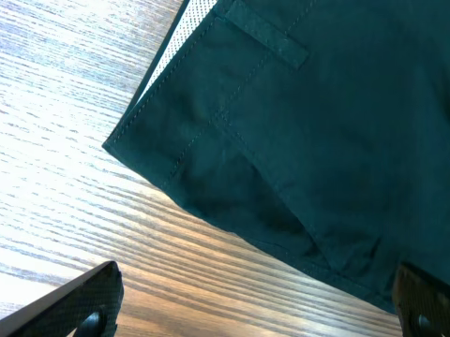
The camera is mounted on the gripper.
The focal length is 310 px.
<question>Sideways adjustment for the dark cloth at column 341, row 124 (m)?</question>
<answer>I'd say 0.050 meters to the right.</answer>
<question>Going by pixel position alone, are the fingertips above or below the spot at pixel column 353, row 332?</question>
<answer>In the photo, the fingertips are above the spot at pixel column 353, row 332.</answer>
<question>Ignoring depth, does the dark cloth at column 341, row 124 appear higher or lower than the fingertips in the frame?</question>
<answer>The dark cloth at column 341, row 124 is higher in the frame.</answer>
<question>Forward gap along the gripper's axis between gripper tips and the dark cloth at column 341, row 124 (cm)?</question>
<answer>Close to 10.9 centimeters.</answer>
